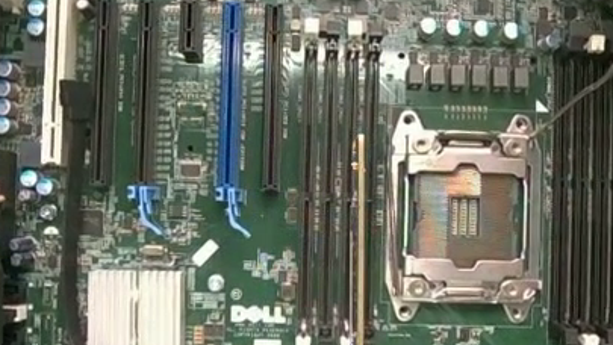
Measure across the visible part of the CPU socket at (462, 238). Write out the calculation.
Physical size ≈ 8.3 cm
Edges: (461, 303), (465, 132)
Size in the image = √((465 − 461)² + (303 − 132)²) = 171 px
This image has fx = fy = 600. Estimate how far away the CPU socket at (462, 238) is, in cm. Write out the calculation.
Distance = focal length × physical size ÷ size in the image = 600 × 8.3 ÷ 171 = 29.1 cm
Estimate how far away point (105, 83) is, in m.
0.286
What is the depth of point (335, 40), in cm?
28.8
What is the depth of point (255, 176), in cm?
29.3
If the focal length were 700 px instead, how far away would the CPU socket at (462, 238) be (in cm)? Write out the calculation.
Distance = focal length × physical size ÷ size in the image = 700 × 8.3 ÷ 171 = 34.0 cm
